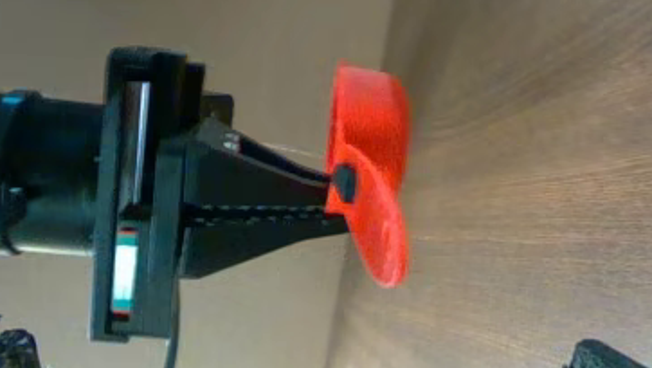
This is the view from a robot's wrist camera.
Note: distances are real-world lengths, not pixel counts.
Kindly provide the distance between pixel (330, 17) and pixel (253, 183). Approximately 31.4 inches.
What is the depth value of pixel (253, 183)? Approximately 8.0 inches.
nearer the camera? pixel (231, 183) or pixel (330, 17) Pixel (231, 183).
